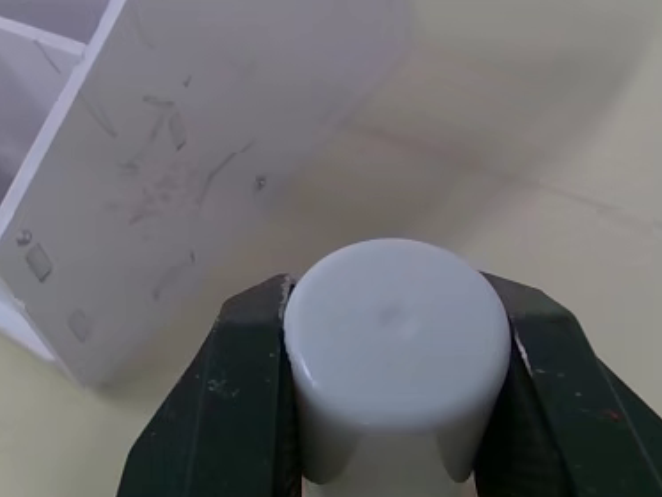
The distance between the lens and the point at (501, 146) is 25 centimetres.
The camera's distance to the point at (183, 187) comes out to 20 centimetres.
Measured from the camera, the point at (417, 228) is 23 centimetres away.
